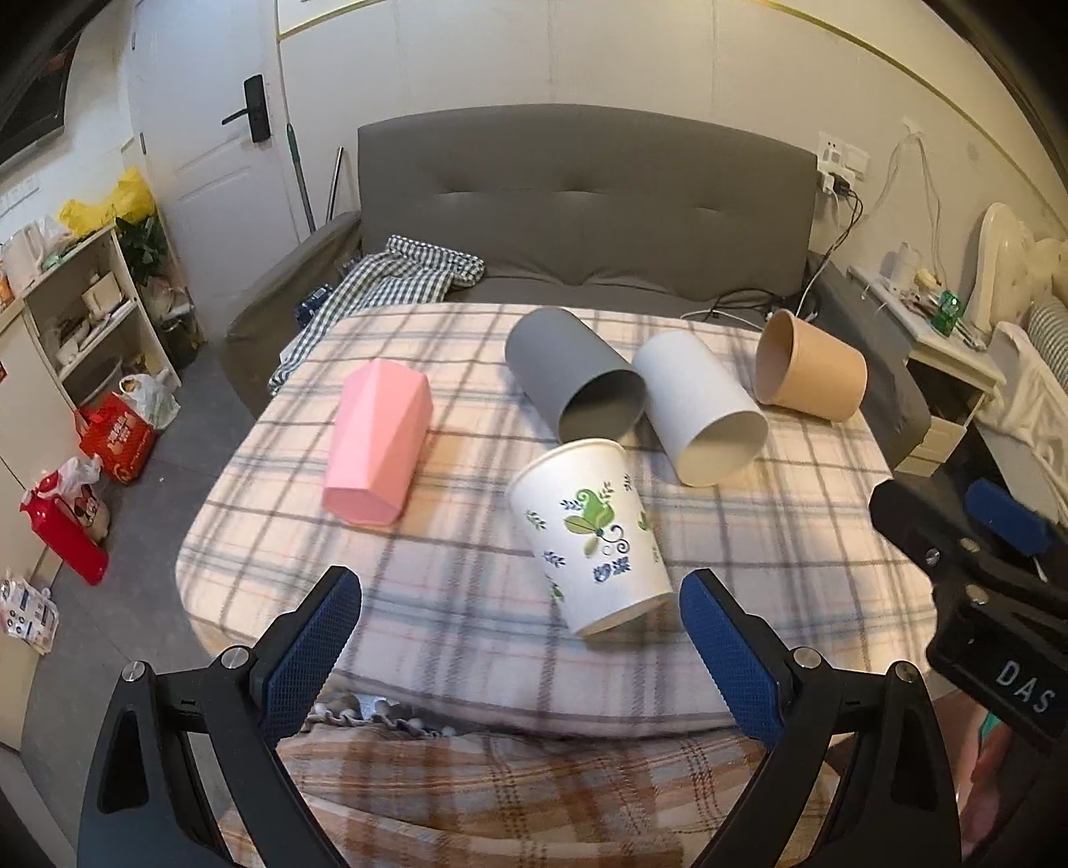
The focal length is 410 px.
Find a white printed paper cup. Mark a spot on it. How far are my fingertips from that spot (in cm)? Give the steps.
Where the fingertips would meet: at (518, 564), depth ~ 13.1 cm
White printed paper cup: at (576, 507), depth ~ 18.0 cm
Ahead = object depth - fingertip depth = 18.0 - 13.1 = 4.9 cm
Right of the fingertips ~ 2.6 cm
Down from the fingertips ~ -1.3 cm
Straight-line distance = sqrt(ahead**2 + right**2 + down**2) = sqrt(4.9**2 + 2.6**2 + (-1.3)**2) = 5.7 cm
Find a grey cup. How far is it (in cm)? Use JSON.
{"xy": [576, 381], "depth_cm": 23.9}
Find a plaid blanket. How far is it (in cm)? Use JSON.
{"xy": [391, 796], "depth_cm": 12.2}
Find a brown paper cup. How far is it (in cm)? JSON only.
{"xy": [806, 368], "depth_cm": 25.7}
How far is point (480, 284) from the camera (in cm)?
89.2
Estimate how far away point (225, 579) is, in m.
0.214
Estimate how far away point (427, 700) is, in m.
0.177
